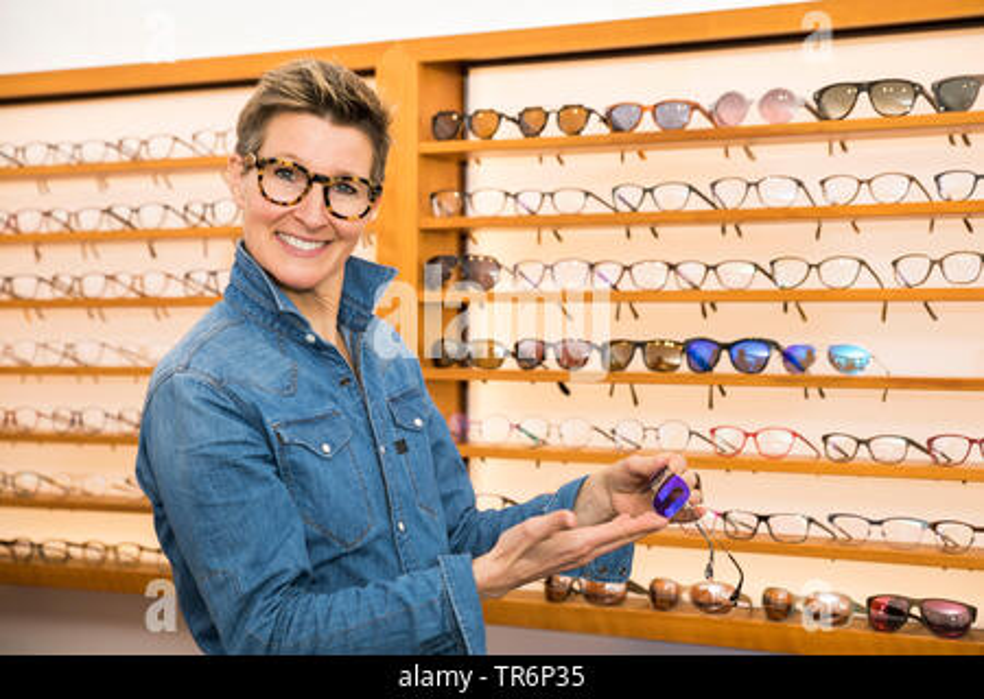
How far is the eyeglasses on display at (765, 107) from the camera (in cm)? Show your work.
Edge pixels: (708, 111), (810, 104)
Actual span ≈ 28.7 cm
Span in the image = √((810 - 708)² + (111 - 104)²) = 102 px
Focal length ≈ 1000 px
Distance from the camera = focal length × actual span / span in the image = 1000 × 28.7 / 102 = 281.4 cm
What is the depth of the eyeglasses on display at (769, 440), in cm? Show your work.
Edge pixels: (710, 441), (813, 442)
Actual span ≈ 29.2 cm
Span in the image = √((813 - 710)² + (442 - 441)²) = 103 px
Distance from the camera = focal length × actual span / span in the image = 1000 × 29.2 / 103 = 283.5 cm
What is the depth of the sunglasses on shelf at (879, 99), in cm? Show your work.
Edge pixels: (812, 105), (933, 97)
Actual span ≈ 32.4 cm
Span in the image = √((933 - 812)² + (105 - 97)²) = 121 px
Distance from the camera = focal length × actual span / span in the image = 1000 × 32.4 / 121 = 267.8 cm
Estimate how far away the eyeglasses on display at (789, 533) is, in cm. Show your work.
Edge pixels: (721, 526), (835, 531)
Actual span ≈ 32.1 cm
Span in the image = √((835 - 721)² + (531 - 526)²) = 114 px
Distance from the camera = focal length × actual span / span in the image = 1000 × 32.1 / 114 = 281.6 cm
